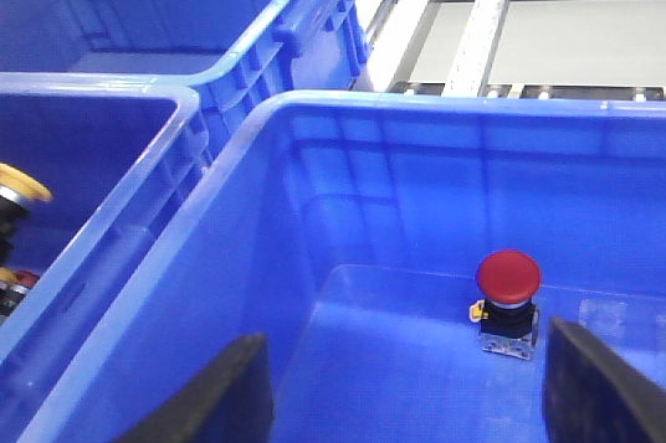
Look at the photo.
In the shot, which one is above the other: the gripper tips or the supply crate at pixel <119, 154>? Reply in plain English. The supply crate at pixel <119, 154> appears above the gripper tips in the shot.
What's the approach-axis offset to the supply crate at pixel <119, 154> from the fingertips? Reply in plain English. 34.0 centimetres forward.
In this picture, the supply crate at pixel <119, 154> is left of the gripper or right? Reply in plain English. Should be left.
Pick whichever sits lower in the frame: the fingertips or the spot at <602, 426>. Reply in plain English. In the frame, the spot at <602, 426> appears lower than the fingertips.
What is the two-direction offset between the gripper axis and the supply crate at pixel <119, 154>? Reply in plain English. It's 20.4 centimetres left and 5.1 centimetres down.
